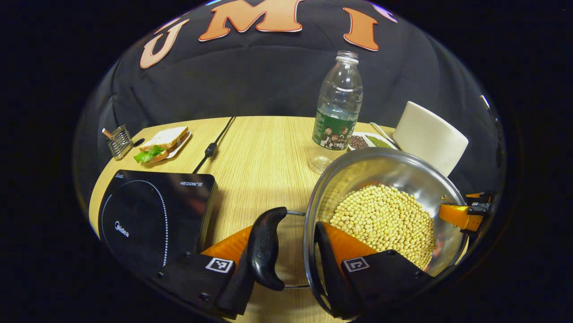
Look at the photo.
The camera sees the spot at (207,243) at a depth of 133 millimetres.
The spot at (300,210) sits 193 millimetres from the camera.
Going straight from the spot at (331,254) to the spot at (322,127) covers 176 millimetres.
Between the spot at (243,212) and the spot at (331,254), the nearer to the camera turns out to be the spot at (331,254).
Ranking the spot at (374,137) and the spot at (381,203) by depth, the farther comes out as the spot at (374,137).
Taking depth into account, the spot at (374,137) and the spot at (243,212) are 391 millimetres apart.
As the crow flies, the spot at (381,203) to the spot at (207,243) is 259 millimetres.
